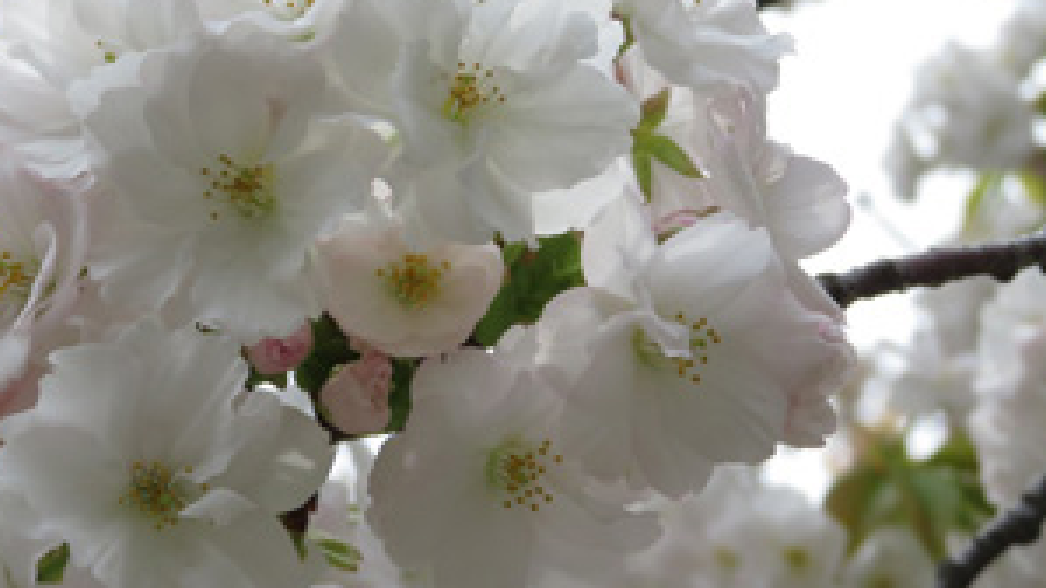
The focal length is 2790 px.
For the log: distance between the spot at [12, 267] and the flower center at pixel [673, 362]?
10.4 cm

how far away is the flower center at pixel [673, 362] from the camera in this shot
43.2 cm

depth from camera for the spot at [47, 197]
42.7 cm

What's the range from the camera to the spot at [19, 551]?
41.7 cm

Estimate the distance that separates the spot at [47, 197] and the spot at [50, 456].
4.0 cm

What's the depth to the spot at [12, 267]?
43.3 cm

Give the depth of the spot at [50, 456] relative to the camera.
41.8 cm

